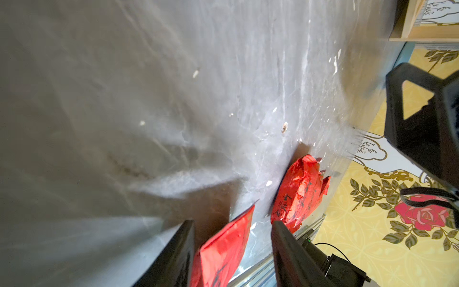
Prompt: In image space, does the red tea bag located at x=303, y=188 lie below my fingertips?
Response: no

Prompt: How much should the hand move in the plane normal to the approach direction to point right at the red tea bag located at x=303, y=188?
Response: right 8.3cm, down 4.1cm

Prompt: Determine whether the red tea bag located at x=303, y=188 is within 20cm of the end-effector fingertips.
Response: yes

